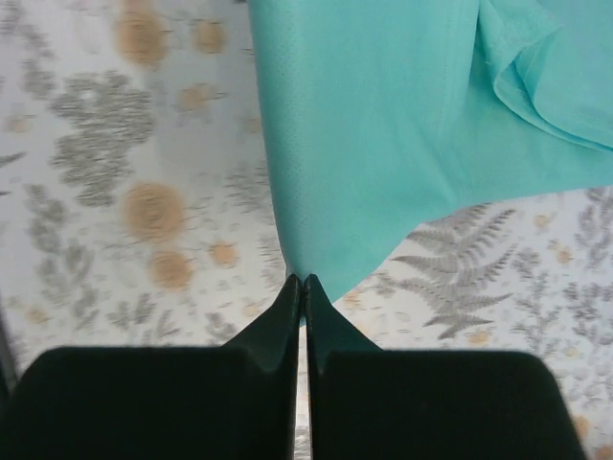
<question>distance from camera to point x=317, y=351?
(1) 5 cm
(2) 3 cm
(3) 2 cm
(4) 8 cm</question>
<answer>(4) 8 cm</answer>
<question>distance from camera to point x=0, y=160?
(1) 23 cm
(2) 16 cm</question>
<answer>(1) 23 cm</answer>
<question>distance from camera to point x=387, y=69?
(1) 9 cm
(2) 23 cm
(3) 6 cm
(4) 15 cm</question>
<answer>(2) 23 cm</answer>
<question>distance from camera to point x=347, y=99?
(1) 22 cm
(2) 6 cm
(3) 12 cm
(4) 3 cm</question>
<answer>(1) 22 cm</answer>
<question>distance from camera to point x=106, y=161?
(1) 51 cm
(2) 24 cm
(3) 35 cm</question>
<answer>(2) 24 cm</answer>
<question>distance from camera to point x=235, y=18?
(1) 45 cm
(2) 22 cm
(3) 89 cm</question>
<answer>(2) 22 cm</answer>
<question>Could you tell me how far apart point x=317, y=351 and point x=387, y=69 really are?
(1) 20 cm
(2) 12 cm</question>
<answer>(1) 20 cm</answer>
